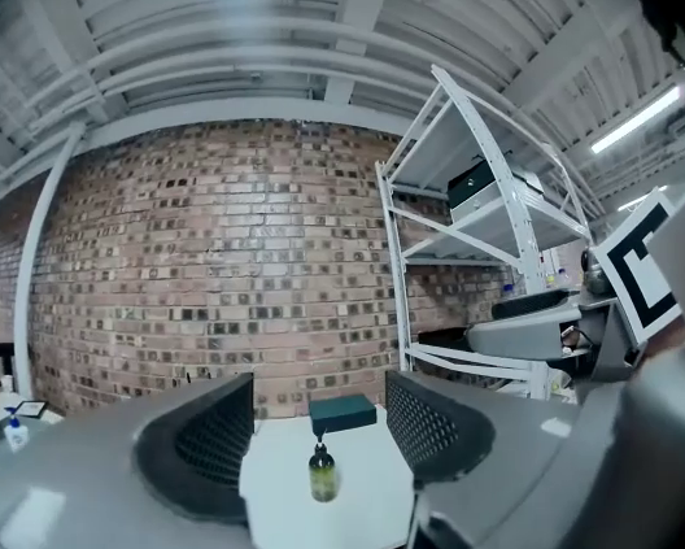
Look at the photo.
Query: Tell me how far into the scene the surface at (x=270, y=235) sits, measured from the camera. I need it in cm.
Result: approximately 82.3 cm
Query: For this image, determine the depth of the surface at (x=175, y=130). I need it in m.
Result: approximately 0.796 m
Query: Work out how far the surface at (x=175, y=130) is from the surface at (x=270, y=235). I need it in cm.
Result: approximately 98.9 cm
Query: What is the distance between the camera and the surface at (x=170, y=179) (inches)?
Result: approximately 29.1 in
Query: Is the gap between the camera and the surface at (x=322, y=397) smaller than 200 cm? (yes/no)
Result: yes
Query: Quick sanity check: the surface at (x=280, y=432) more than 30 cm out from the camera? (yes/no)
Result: yes
